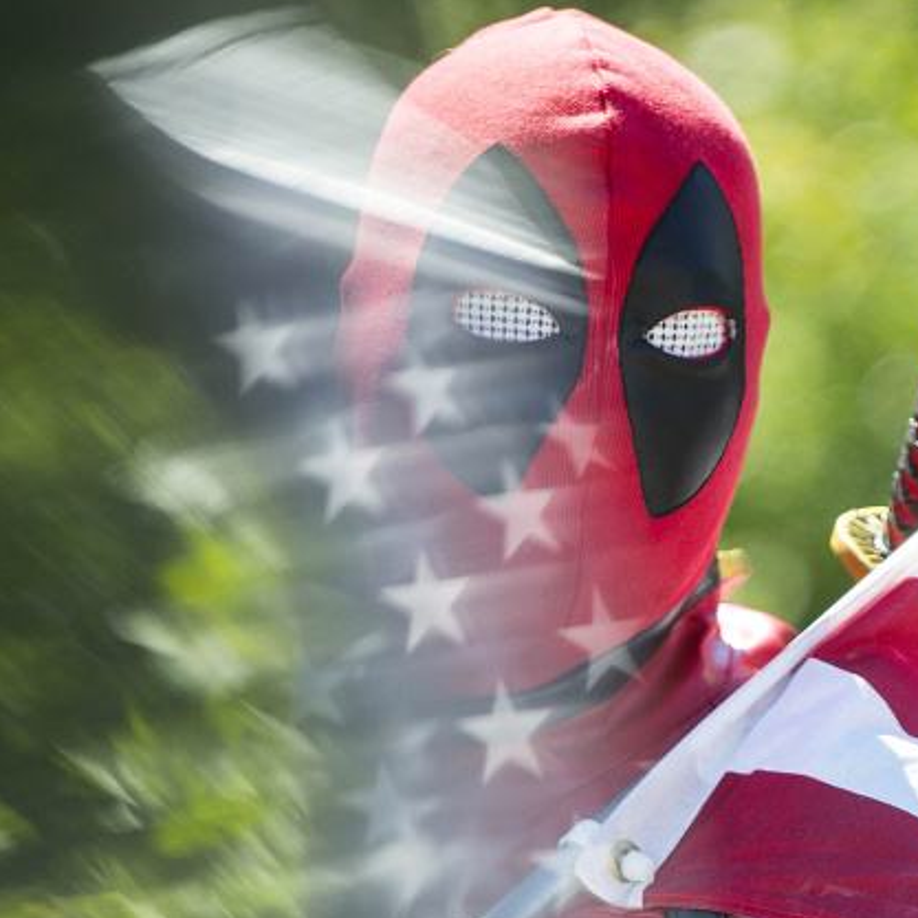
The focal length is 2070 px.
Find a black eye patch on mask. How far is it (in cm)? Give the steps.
Pixel: (692, 377)
Opposite edges: (672, 511), (698, 166)
Size in pixels = sqrt((698 - 672)**2 + (511 - 166)**2) = 346 px
Actual size ~ 12.6 cm
Depth = focal length * actual size / size in pixels = 2070 * 12.6 / 346 = 75.4 cm
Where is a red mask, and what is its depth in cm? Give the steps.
Pixel: (553, 348)
Opposite edges: (536, 687), (573, 16)
Size in pixels = sqrt((573 - 536)**2 + (687 - 16)**2) = 672 px
Actual size ~ 24.0 cm
Depth = focal length * actual size / size in pixels = 2070 * 24.0 / 672 = 73.9 cm
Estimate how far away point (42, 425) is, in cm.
37.7
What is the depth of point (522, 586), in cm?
73.6
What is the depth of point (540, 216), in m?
0.741
